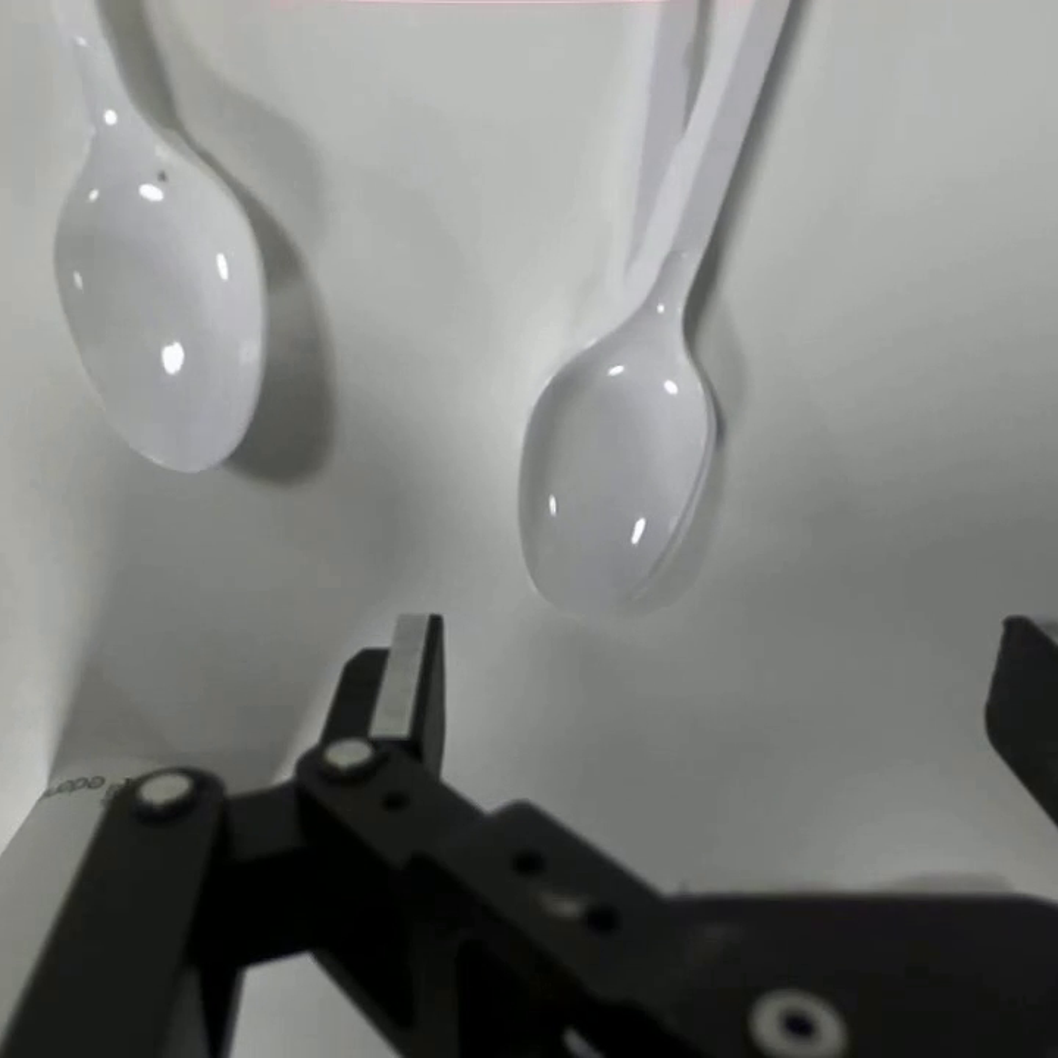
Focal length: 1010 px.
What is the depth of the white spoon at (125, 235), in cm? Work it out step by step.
Physical size ≈ 3.5 cm
Edge pixels: (56, 235), (253, 235)
Size in pixels = 253 - 56 = 197 px
Depth = focal length · physical size / size in pixels = 1010 · 3.5 / 197 = 17.9 cm
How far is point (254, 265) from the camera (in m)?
0.175
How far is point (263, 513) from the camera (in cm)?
21.3
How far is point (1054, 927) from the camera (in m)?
0.082
